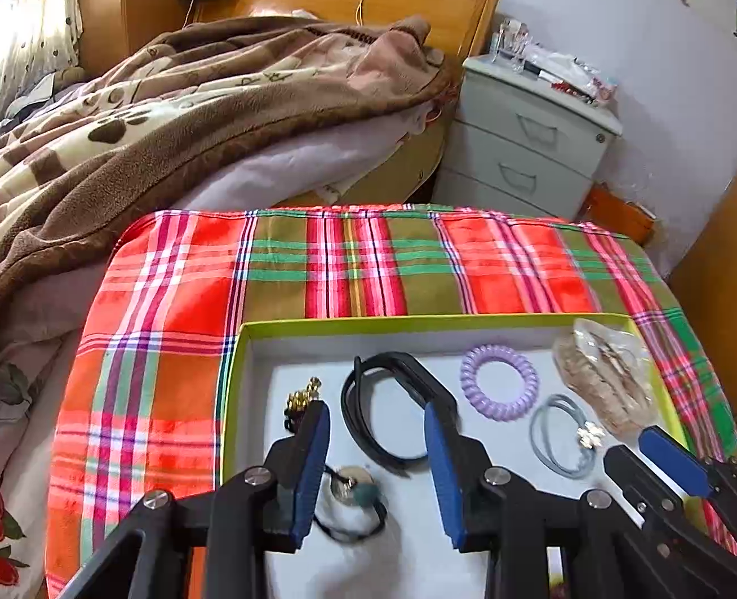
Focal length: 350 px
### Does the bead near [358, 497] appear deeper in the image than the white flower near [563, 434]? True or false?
false

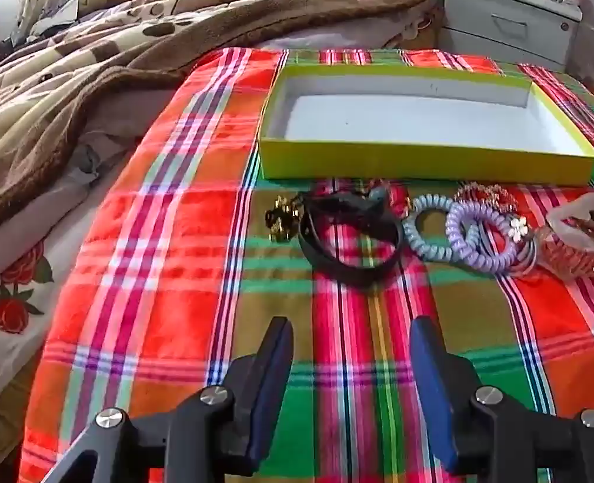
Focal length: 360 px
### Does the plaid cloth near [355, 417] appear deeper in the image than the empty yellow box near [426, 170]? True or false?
false

